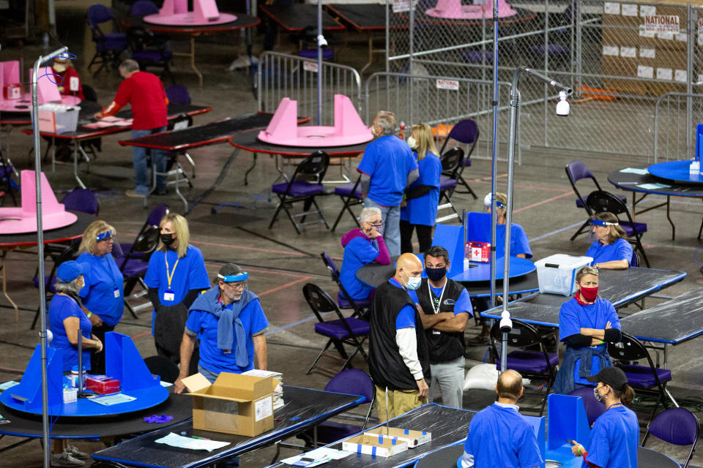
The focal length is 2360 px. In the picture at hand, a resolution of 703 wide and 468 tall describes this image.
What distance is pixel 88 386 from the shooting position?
14.9 metres

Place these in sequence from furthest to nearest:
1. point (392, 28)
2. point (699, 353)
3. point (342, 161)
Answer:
point (392, 28) → point (342, 161) → point (699, 353)

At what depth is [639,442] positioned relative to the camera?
52.8 ft

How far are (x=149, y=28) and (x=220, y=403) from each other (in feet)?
93.7

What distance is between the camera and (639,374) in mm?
16578

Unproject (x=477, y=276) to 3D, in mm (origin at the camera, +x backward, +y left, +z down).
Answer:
(-18984, -1016, 345)

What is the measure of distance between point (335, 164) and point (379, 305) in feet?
51.0

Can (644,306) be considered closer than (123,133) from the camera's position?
Yes

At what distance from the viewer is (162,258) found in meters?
17.4

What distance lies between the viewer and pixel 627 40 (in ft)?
132

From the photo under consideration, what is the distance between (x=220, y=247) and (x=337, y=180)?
19.4 feet

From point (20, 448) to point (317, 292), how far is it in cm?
310

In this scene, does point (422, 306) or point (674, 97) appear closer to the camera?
point (422, 306)

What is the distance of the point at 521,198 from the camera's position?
29.9 meters

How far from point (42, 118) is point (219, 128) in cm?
235

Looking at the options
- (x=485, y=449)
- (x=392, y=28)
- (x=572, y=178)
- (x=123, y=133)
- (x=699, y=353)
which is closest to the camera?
(x=485, y=449)

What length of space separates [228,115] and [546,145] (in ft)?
21.2

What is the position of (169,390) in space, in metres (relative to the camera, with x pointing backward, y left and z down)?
(-15.23, 1.17, 1.01)

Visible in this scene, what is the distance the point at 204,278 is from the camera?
17.5 metres

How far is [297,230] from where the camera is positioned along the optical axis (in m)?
27.5

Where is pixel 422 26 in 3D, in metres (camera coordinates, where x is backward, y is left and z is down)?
(-44.12, -1.32, -3.88)

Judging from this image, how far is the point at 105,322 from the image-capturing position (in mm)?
17766

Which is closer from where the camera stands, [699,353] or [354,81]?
[699,353]
